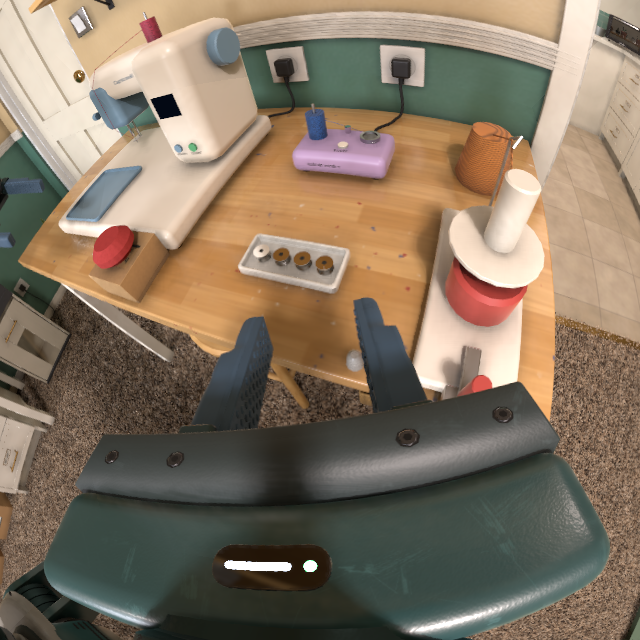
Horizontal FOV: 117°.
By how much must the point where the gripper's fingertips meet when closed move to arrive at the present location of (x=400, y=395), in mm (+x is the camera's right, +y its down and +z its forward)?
(27, 18, -69)

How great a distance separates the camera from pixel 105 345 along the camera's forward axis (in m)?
1.319

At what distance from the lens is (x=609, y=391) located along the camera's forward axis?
2.843ft

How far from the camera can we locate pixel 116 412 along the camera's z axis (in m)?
1.136

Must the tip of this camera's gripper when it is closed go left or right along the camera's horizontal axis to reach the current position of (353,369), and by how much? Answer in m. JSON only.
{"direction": "right", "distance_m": 0.037}

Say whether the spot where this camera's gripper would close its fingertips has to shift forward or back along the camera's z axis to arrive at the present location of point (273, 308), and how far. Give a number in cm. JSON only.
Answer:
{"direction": "forward", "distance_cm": 20.6}

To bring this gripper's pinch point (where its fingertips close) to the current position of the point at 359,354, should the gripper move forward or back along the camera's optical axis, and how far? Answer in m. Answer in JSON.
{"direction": "forward", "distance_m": 0.144}

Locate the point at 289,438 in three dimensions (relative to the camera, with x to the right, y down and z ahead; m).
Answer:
(-0.006, 0.025, 0.062)

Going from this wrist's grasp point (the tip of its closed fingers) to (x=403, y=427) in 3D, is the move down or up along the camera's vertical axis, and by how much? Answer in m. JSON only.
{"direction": "down", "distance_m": 0.019}

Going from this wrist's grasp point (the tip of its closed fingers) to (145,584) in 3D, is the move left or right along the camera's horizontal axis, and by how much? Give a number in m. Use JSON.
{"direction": "left", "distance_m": 0.025}

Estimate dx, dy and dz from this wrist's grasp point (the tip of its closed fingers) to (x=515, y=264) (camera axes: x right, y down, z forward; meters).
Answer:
(0.180, -0.053, 0.090)

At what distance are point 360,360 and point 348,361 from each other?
1.2cm

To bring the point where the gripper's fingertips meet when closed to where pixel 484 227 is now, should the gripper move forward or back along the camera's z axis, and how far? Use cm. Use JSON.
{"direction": "forward", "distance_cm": 11.3}

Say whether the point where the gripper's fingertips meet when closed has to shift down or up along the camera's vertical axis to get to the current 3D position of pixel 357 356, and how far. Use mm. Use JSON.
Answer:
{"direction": "down", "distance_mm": 32}

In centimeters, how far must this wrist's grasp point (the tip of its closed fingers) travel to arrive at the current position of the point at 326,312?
19.5

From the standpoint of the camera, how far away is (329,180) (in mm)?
453

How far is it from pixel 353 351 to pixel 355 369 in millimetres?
22

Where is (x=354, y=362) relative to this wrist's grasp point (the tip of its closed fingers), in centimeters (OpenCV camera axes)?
(3.7, 3.8, 14.3)

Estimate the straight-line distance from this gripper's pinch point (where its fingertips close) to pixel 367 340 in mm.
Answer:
45
